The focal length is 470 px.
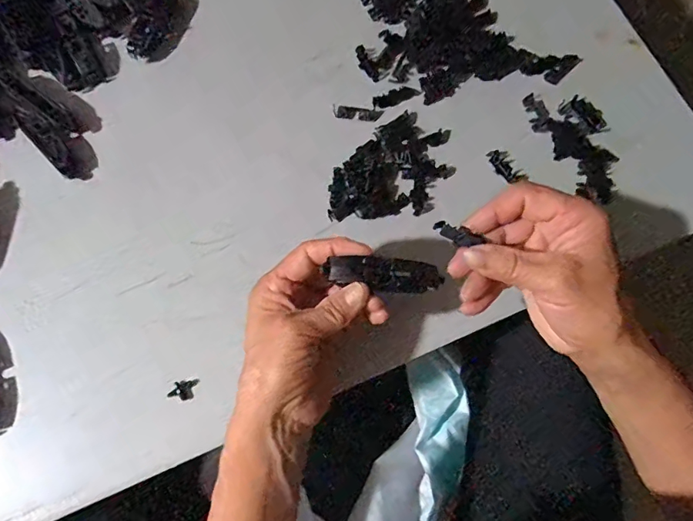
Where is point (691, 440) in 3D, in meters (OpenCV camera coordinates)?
(0.214, 0.112, 0.294)

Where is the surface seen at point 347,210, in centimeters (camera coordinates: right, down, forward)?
(0.1, -4.1, 38.0)

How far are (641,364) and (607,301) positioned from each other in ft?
0.150

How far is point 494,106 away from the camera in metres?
0.410

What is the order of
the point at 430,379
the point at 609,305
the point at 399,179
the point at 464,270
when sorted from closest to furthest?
the point at 609,305
the point at 464,270
the point at 399,179
the point at 430,379

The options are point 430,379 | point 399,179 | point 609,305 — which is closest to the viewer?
point 609,305

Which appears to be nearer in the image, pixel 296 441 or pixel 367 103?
pixel 296 441

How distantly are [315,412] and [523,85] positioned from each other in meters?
0.327

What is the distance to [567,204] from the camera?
282mm

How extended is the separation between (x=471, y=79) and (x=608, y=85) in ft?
0.466

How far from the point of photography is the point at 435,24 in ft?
1.385

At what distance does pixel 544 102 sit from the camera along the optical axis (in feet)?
1.353

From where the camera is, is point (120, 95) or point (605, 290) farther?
point (120, 95)

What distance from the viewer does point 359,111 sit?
1.325 ft

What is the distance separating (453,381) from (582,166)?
0.260 meters

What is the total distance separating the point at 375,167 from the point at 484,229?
12.0 centimetres

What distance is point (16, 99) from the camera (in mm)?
394

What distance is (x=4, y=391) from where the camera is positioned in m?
0.342

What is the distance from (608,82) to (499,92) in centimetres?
12.0

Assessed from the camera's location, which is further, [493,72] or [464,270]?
[493,72]

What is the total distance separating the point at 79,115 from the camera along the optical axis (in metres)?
0.404

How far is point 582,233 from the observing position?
0.902ft

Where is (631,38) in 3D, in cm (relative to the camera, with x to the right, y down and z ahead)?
(25.8, -20.1, 42.8)
